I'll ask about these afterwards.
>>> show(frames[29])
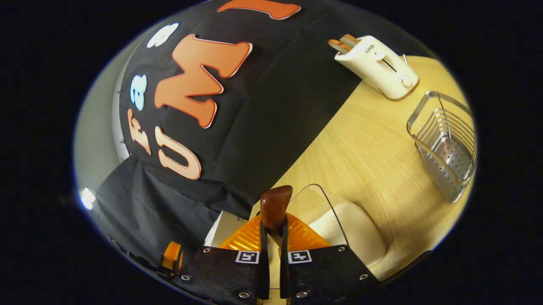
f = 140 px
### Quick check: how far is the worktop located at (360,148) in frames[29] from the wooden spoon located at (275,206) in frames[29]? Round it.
27 cm

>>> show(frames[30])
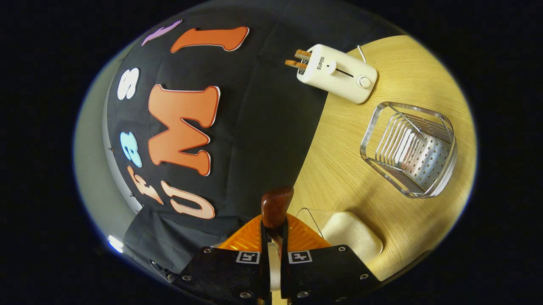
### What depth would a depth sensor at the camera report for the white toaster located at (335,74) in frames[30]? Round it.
21 cm

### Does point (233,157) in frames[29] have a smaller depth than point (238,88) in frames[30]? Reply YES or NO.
NO

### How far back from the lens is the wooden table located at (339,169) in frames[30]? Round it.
32 cm

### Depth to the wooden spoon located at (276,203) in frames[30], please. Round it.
10 cm

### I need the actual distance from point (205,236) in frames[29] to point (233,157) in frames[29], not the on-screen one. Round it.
84 cm

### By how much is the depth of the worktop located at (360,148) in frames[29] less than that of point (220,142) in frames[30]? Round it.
20 cm

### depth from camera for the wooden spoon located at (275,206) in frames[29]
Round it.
10 cm

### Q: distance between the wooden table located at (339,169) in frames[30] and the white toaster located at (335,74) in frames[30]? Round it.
26 cm

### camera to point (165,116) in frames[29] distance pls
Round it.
43 cm

